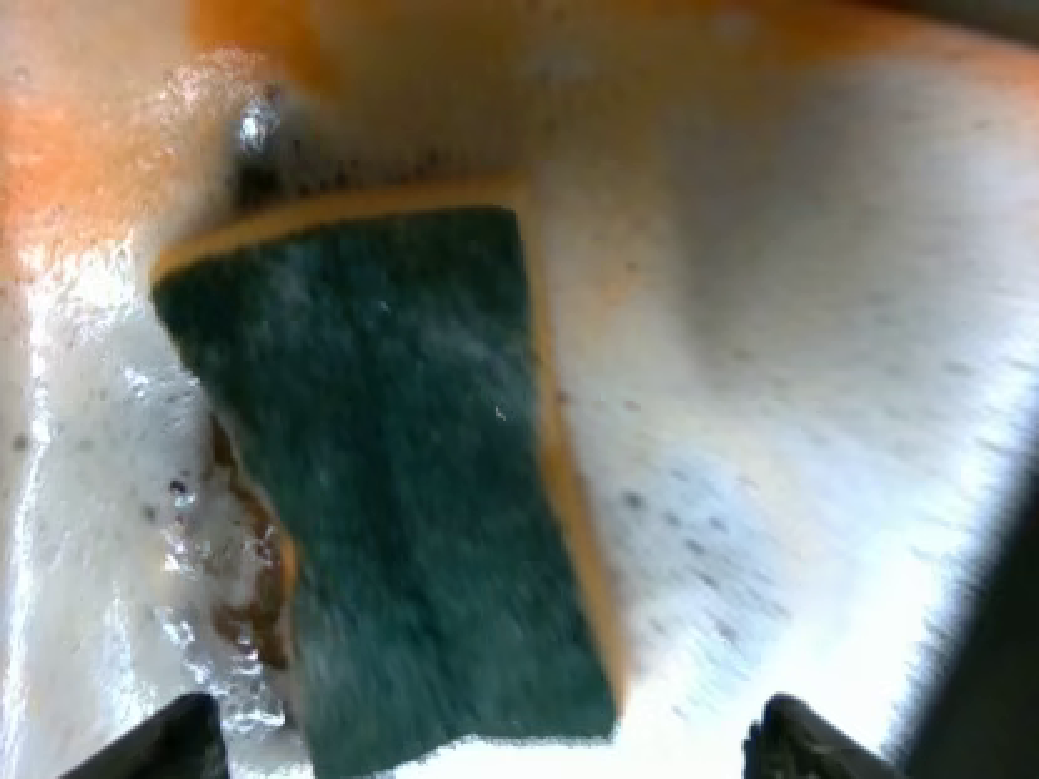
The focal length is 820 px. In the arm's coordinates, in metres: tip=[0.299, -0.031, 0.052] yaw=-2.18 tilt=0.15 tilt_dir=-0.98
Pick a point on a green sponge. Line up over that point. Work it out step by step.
Green sponge: at (394, 489)
Spot straight below the gripper: (471, 616)
Offset right in the image ~ -0.012 m
Offset up in the image ~ 0.020 m
Image right, in the arm's axes = (cos(yaw), sin(yaw)) = (cos(-2.18), sin(-2.18)) = (-0.572, -0.820)
Image up, in the arm's axes = (-sin(yaw), cos(yaw)) = (0.820, -0.572)
Move = offset right * image right + offset up * image up = -0.012 * (-0.572, -0.820) + 0.020 * (0.820, -0.572) = (0.023, -0.002) m
Target = tip + move = (0.299, -0.031) + (0.023, -0.002) = (0.322, -0.033) m
Length of the move = sqrt(0.023**2 + (-0.002)**2) = 0.023 m
Already lined up (within 0.02 m)? 0.023 >= 0.02, so no
